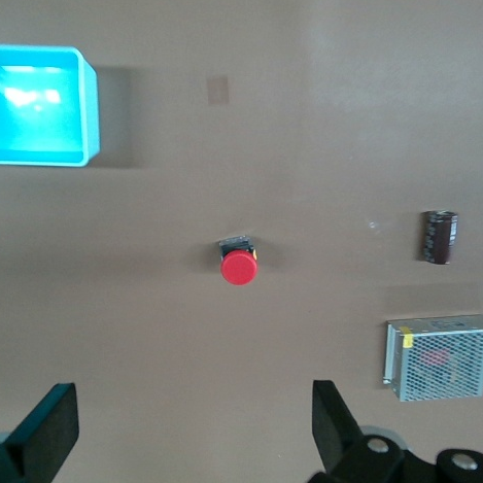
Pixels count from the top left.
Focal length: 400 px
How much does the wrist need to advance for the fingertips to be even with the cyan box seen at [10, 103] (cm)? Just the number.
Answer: 29.4
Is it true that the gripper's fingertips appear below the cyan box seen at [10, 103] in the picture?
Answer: yes
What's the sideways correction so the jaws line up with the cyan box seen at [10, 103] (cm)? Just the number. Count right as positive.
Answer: -22.6
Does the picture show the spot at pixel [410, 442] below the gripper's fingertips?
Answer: yes
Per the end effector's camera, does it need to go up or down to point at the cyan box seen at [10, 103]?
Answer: up
